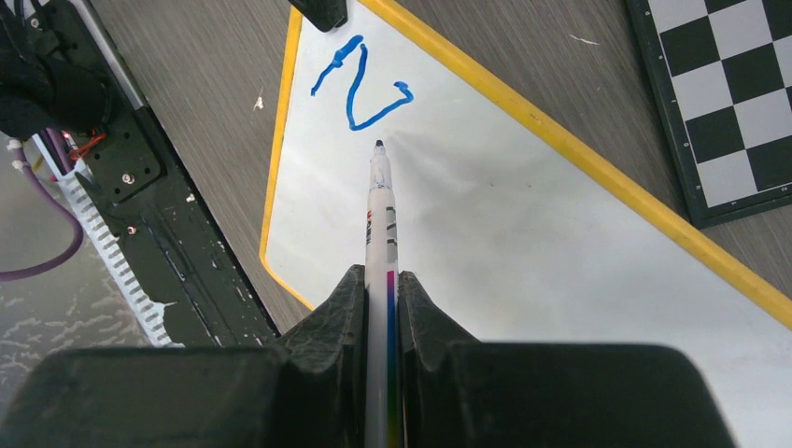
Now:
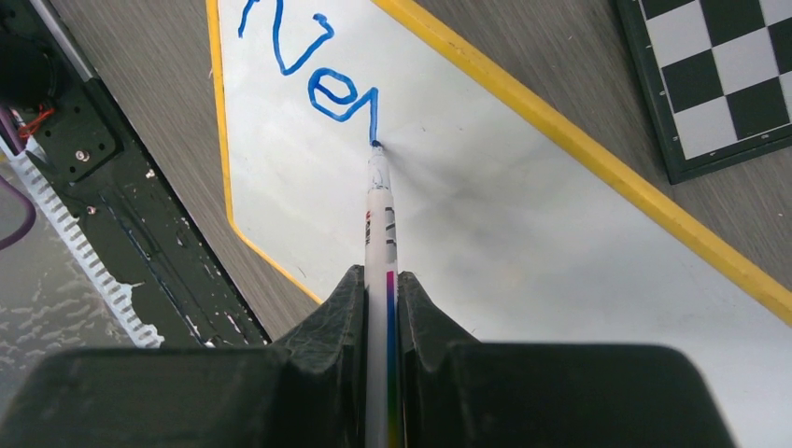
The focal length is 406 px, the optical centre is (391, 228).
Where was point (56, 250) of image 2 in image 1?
[94, 267]
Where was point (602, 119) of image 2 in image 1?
[627, 165]
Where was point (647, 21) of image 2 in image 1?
[673, 78]
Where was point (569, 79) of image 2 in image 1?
[596, 127]
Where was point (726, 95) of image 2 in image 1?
[747, 149]
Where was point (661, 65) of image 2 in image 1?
[685, 119]
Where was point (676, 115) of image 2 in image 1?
[699, 165]
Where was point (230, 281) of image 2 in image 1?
[260, 304]
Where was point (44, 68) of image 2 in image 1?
[100, 97]
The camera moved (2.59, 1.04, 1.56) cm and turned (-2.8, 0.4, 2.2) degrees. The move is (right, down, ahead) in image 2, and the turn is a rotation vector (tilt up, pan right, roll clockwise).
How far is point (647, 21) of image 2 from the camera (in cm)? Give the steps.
Match in image 1: (673, 78)
Lens distortion: small
Corrected for the turn = (673, 78) rotated by (2.8, -0.4, -2.2) degrees = (668, 45)
Parallax in y = 45 - 21 = 24 px
Pixels from centre = 45 - 228 = -183 px
Depth = (focal length * move down - pixels from centre * move ahead) / parallax = (406 * 1.04 - (-183) * 1.56) / 24 = (422.24 - (-285.48)) / 24 = 707.72 / 24 = 29.5 cm
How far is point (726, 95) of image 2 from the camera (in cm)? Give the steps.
Match in image 1: (747, 149)
Lens distortion: small
Corrected for the turn = (747, 149) rotated by (2.8, -0.4, -2.2) degrees = (742, 115)
Parallax in y = 115 - 95 = 20 px
Pixels from centre = 115 - 228 = -113 px
Depth = (focal length * move down - pixels from centre * move ahead) / parallax = (406 * 1.04 - (-113) * 1.56) / 20 = (422.24 - (-176.28)) / 20 = 598.52 / 20 = 29.9 cm
